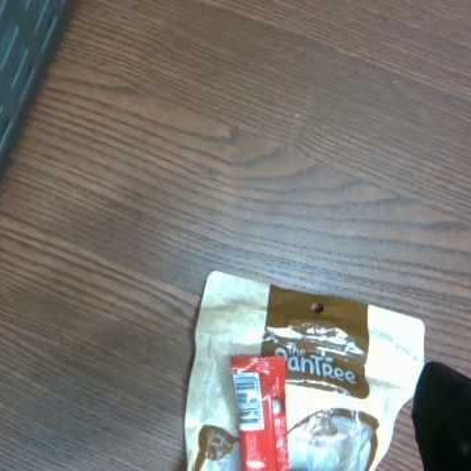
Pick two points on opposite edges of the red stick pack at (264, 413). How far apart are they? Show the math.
Real size ≈ 2.8 cm
Edges: (238, 414), (284, 413)
Apparent size = √((284 − 238)² + (414 − 413)²) = 46 px
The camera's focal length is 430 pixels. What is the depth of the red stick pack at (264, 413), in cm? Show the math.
Depth = focal length × real size / apparent size = 430 × 2.8 / 46 = 26.2 cm
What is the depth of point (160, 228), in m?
0.300
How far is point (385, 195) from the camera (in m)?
0.308
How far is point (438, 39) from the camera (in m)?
0.325
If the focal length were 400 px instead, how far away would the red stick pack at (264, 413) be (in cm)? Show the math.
Depth = focal length × real size / apparent size = 400 × 2.8 / 46 = 24.3 cm
